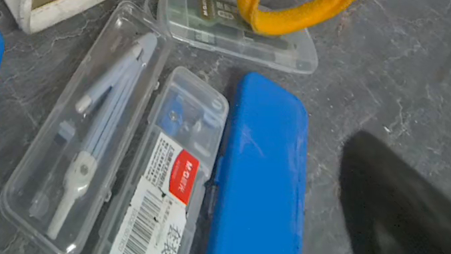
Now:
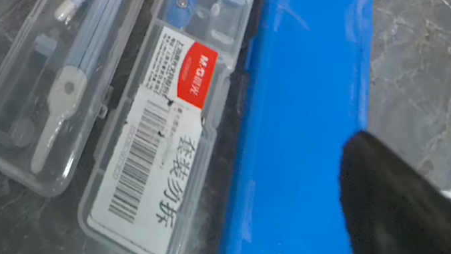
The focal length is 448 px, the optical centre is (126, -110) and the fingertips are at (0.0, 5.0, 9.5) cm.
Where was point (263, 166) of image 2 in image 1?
out of view
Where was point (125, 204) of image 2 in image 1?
out of view
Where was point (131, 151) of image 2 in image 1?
[133, 229]
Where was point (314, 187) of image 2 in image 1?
out of view
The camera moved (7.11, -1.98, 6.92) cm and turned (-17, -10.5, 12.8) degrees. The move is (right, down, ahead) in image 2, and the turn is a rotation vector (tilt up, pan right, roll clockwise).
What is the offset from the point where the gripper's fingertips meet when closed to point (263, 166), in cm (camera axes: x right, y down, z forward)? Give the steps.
Same point in image 1: out of view, so can't triangulate
Depth: about 18.0 cm
Right of the camera: about 5.5 cm
Down from the camera: about 10.4 cm
Offset = (right, down, depth) - fingertips = (5.5, 10.4, 18.0) - (0.0, 5.0, 9.5) = (5.5, 5.4, 8.5) cm
Is that point where the fingertips would close? no
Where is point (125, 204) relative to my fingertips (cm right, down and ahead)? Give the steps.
Same point in image 1: out of view, so can't triangulate
Depth: about 16.9 cm
Right of the camera: about 0.0 cm
Down from the camera: about 11.1 cm
Offset = (right, down, depth) - fingertips = (0.0, 11.1, 16.9) - (0.0, 5.0, 9.5) = (0.0, 6.1, 7.4) cm
Is that point where the fingertips would close? no
